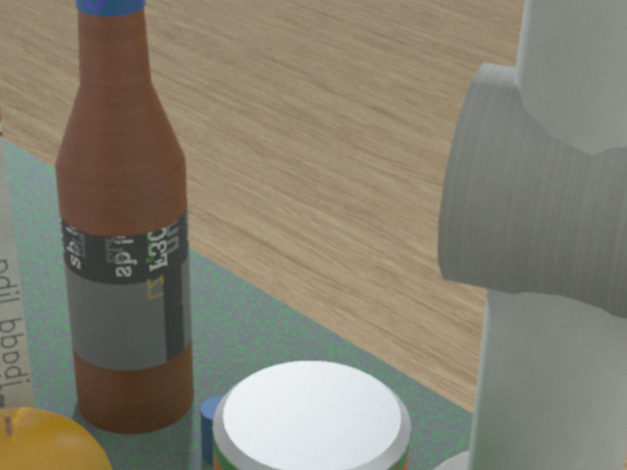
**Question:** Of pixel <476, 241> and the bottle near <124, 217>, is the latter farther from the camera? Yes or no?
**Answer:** yes

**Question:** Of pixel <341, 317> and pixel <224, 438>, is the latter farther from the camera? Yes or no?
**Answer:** no

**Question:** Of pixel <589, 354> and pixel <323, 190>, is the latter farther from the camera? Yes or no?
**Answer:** yes

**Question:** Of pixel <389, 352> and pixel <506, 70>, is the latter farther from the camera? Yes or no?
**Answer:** no

